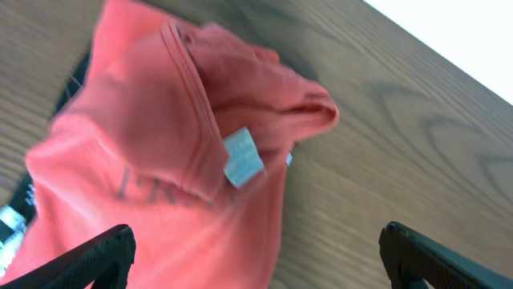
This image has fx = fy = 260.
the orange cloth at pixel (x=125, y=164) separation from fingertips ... 4 inches
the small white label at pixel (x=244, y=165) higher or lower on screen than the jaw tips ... higher
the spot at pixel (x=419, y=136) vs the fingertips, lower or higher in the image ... higher
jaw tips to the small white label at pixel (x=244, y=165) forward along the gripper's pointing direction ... 4 inches
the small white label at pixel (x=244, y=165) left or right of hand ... left
